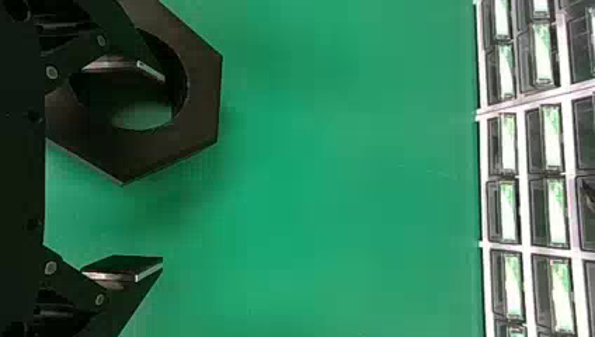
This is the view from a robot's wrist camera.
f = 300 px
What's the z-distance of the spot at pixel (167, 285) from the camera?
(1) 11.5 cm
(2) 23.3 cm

2

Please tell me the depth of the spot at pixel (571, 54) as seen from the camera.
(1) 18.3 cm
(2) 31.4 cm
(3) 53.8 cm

2

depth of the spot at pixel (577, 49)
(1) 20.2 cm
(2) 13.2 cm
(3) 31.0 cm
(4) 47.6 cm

3

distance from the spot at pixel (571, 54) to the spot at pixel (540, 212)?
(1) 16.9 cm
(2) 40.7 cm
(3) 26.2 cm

1

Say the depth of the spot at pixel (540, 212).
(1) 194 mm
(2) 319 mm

2

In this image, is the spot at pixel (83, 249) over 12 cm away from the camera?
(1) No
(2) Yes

2

